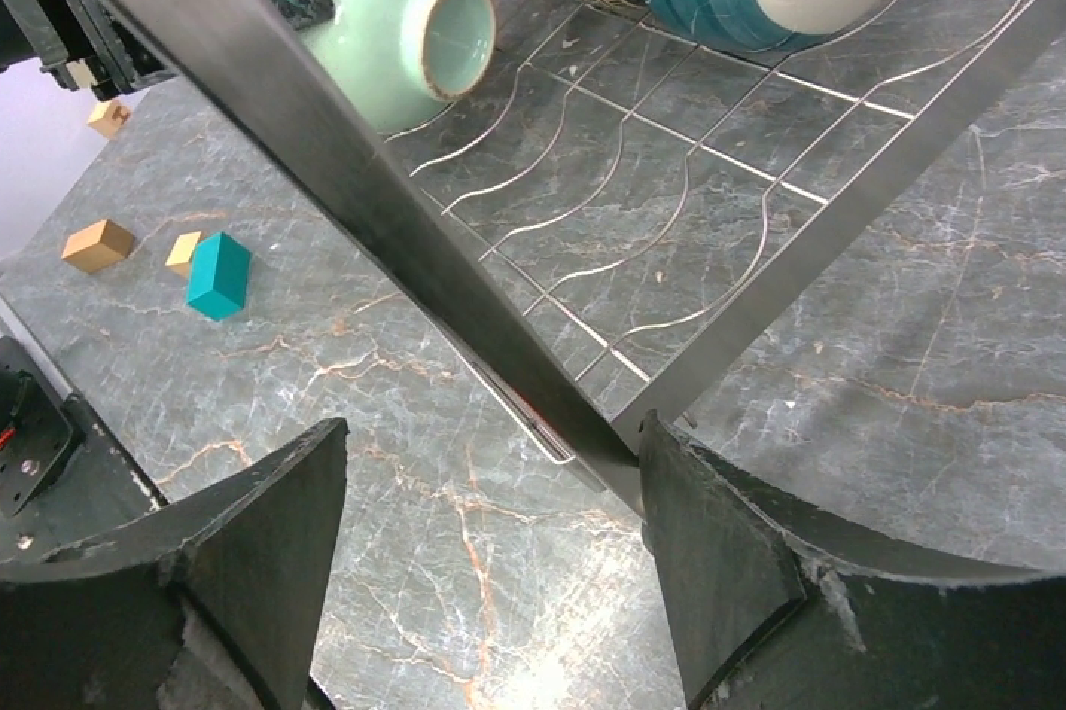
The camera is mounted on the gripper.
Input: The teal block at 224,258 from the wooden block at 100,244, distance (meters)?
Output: 0.17 meters
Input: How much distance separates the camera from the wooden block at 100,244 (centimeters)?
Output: 51 centimeters
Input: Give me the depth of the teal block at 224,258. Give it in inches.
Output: 16 inches
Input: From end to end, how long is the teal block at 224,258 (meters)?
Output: 0.06 meters
